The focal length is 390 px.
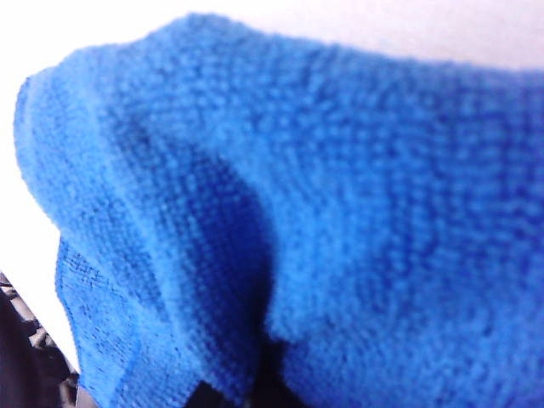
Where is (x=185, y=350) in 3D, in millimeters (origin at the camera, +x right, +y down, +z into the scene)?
(-21, 34, 88)

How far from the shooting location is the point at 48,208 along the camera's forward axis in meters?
0.102

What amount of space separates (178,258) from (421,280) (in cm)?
4.7

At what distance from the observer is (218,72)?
6.8 cm

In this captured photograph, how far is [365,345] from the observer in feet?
0.241

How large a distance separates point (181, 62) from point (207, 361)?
0.201 feet

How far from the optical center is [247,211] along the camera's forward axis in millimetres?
76

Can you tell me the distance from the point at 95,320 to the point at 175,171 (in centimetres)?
8.9

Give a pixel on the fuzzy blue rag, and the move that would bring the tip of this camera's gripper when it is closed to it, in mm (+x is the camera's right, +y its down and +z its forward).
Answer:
(340, 212), offset (20, -35, -29)

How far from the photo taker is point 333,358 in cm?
7.8

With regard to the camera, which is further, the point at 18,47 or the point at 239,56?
the point at 18,47

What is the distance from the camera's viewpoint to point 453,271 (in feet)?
0.204

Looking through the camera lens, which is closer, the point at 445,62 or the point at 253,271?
the point at 445,62

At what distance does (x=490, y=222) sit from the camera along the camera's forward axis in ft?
0.191

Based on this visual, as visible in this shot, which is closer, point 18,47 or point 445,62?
point 445,62

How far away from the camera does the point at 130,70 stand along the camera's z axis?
75 mm

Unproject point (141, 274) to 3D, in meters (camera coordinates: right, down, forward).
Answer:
(-0.032, 0.017, 0.092)

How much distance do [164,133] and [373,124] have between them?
39mm
